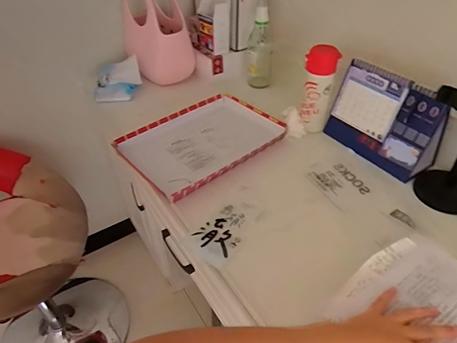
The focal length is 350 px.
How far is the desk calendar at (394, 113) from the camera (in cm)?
73.5
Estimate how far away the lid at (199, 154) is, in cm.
81.6
